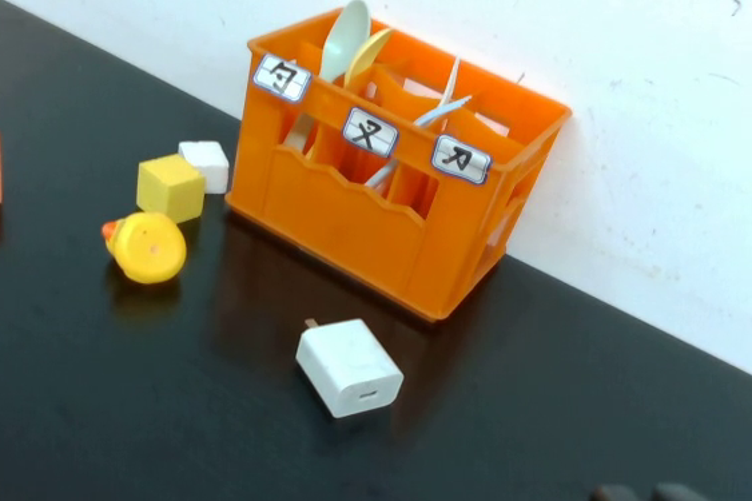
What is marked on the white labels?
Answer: Black handwritten characters
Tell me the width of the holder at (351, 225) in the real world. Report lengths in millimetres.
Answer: 222
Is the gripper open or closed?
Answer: I can't tell, because too little of the gripper is in view.
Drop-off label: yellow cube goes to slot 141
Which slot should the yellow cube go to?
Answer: The yellow cube should go to slot 141.
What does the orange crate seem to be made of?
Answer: Plastic
